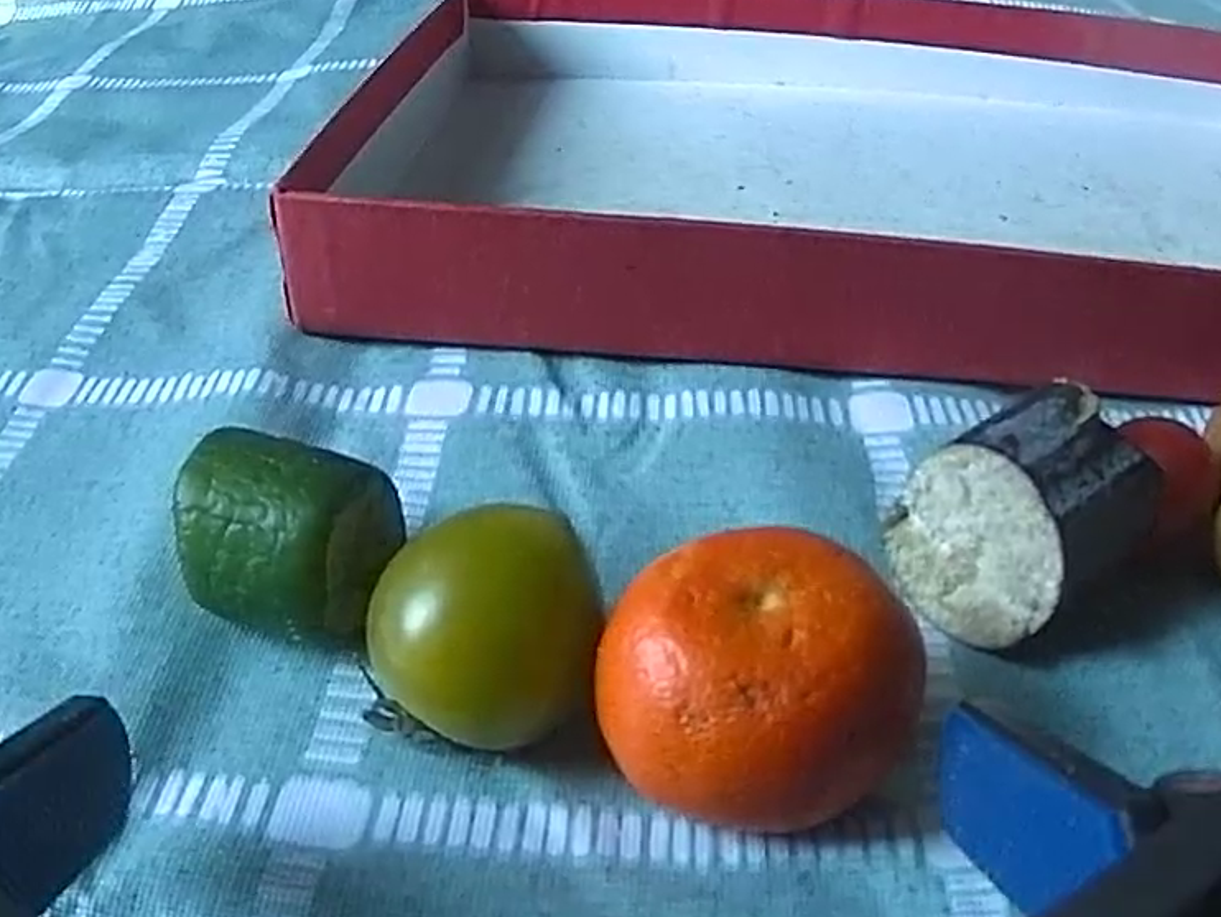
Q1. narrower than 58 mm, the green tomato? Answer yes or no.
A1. Yes

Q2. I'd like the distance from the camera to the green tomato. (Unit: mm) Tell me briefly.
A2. 162 mm from the camera.

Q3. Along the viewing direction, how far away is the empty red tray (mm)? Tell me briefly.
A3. Close to 240 mm.

